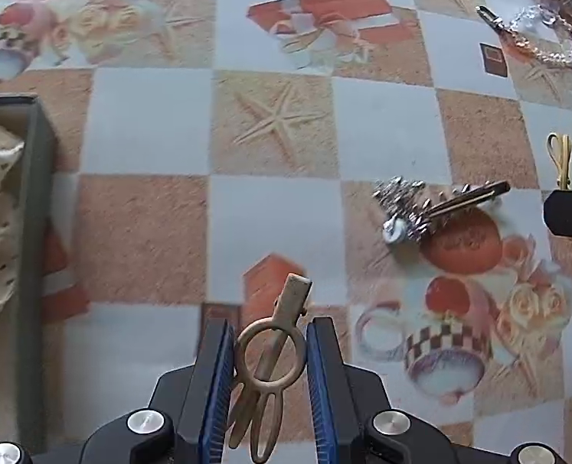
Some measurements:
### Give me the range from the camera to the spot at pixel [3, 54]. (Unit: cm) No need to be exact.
about 23 centimetres

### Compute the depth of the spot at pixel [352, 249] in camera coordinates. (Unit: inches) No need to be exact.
about 9 inches

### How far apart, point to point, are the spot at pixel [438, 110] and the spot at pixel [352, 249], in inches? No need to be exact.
about 4 inches

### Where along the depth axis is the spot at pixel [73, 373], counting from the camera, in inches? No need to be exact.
about 8 inches

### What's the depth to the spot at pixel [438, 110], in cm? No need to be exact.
about 27 centimetres

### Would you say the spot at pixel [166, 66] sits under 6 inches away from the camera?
nope

